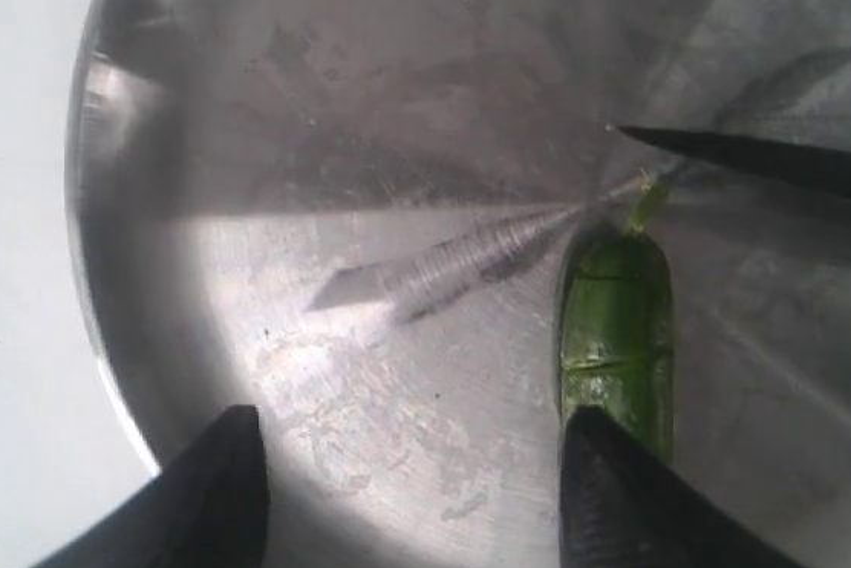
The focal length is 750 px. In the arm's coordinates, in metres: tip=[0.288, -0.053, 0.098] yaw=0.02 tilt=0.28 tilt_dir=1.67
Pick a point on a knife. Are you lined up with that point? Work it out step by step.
Knife: at (848, 175)
Where the gripper would land: (419, 354)
Offset right in the image ~ 0.108 m
Offset up in the image ~ 0.048 m
Image right, in the arm's axes = (cos(yaw), sin(yaw)) = (cos(0.02), sin(0.02)) = (1.000, 0.020)
Image up, in the arm's axes = (-sin(yaw), cos(yaw)) = (-0.020, 1.000)
Move = offset right * image right + offset up * image up = 0.108 * (1.000, 0.020) + 0.048 * (-0.020, 1.000) = (0.107, 0.050) m
Target = tip + move = (0.288, -0.053) + (0.107, 0.050) = (0.395, -0.003) m
Distance to move = sqrt(0.107**2 + 0.050**2) = 0.118 m
Lined up (within 0.02 m)? 0.118 >= 0.02, so no
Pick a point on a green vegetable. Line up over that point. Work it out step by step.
Green vegetable: at (617, 320)
Where the gripper would land: (419, 354)
Offset right in the image ~ 0.048 m
Offset up in the image ~ 0.012 m
Image right, in the arm's axes = (cos(yaw), sin(yaw)) = (cos(0.02), sin(0.02)) = (1.000, 0.020)
Image up, in the arm's axes = (-sin(yaw), cos(yaw)) = (-0.020, 1.000)
Move = offset right * image right + offset up * image up = 0.048 * (1.000, 0.020) + 0.012 * (-0.020, 1.000) = (0.048, 0.013) m
Target = tip + move = (0.288, -0.053) + (0.048, 0.013) = (0.336, -0.040) m
Distance to move = sqrt(0.048**2 + 0.013**2) = 0.050 m
Lined up before the move (within 0.02 m)? 0.050 >= 0.02, so no
